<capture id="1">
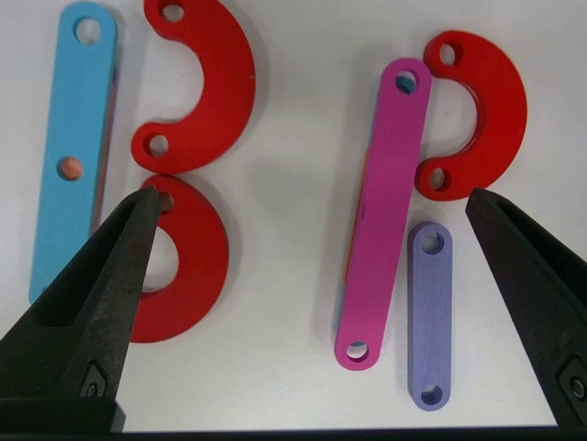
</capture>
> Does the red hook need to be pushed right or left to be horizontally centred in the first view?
Left.
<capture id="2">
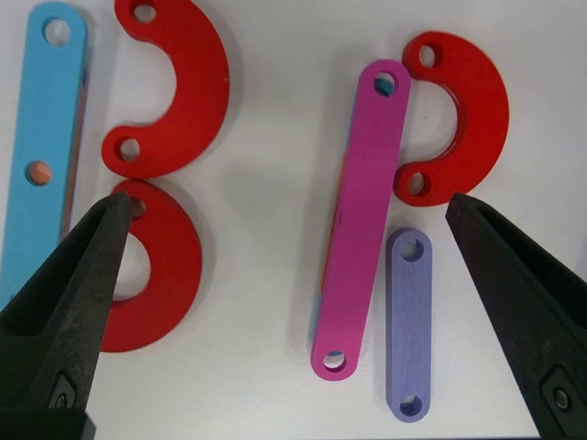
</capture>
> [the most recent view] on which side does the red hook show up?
Right.
